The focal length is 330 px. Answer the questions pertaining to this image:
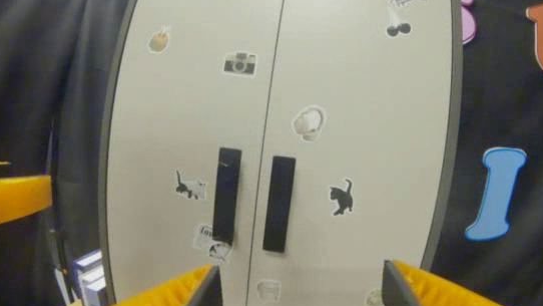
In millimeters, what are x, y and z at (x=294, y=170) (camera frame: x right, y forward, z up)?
(27, 386, -24)

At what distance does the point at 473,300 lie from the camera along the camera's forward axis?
0.309 ft

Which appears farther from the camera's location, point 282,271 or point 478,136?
point 478,136

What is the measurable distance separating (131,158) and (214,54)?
218 mm

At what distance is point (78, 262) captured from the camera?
1.817 ft

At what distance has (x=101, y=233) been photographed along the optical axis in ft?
1.581

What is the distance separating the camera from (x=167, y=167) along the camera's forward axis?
0.452 metres

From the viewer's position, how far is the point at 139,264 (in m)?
0.472

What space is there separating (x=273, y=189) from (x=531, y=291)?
1.046m

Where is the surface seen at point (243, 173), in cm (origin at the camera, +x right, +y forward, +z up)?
(-3.7, 42.6, -3.1)

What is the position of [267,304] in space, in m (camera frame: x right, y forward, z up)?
(-0.010, 0.432, -0.257)

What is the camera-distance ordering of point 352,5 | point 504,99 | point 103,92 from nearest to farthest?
point 352,5, point 504,99, point 103,92

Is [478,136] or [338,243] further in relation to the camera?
[478,136]

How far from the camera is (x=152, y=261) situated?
0.467 meters

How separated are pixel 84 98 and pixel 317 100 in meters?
0.829

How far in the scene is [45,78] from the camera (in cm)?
80.4

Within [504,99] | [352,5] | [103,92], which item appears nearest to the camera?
[352,5]

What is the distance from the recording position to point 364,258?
0.408m

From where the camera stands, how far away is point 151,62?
452 mm

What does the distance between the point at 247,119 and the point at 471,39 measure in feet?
2.206

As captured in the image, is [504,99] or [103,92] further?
[103,92]

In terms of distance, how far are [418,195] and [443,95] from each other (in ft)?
0.514

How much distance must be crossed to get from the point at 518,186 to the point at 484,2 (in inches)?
23.59
